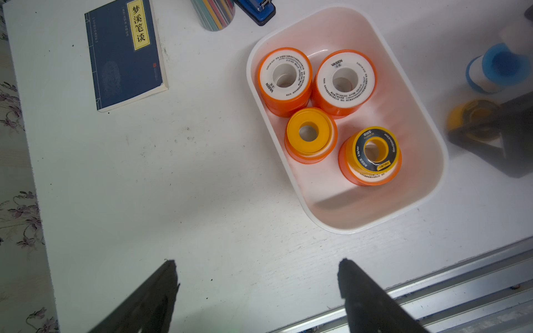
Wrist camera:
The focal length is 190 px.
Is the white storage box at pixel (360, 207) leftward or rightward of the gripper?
Right.
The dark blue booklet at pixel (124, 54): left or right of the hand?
Left.
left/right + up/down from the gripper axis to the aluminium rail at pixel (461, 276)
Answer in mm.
Right 252 mm, down 139 mm.
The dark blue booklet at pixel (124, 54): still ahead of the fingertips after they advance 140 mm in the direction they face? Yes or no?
Yes.
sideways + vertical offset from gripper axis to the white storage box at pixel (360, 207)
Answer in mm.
Right 129 mm, down 72 mm.
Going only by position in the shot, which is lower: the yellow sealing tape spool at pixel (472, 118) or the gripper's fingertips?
The gripper's fingertips.
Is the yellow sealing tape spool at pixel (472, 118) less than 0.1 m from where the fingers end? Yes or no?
No.
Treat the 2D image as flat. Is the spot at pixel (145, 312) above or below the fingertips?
Below.
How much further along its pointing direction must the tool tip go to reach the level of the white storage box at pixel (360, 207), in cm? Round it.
14 cm.
